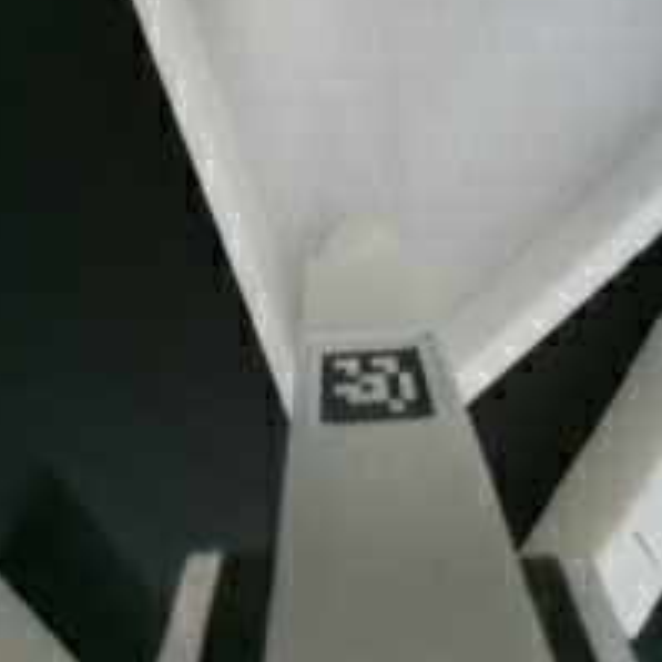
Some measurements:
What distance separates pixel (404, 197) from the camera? Estimated at 17.2 cm.
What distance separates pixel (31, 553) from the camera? Estimated at 20.5 cm.
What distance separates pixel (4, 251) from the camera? Estimated at 18.2 cm.
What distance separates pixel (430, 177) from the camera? Estimated at 17.1 cm.
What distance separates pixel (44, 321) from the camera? Estimated at 18.7 cm.
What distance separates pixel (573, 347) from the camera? Estimated at 18.0 cm.
